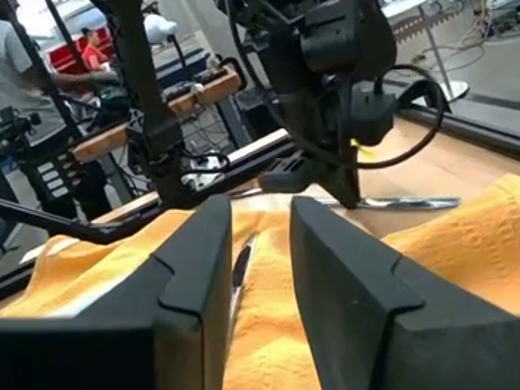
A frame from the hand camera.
Question: How far in the gripper's pointing direction does the mustard-yellow cloth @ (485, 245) lie beyond the fingertips in cm?
Answer: 18.9 cm

Question: The mustard-yellow cloth — left of the gripper or not? Yes or no?
Answer: no

Question: how far is the mustard-yellow cloth off the gripper line vertically in the hand cam
Give it in cm.
Answer: down by 13.5 cm

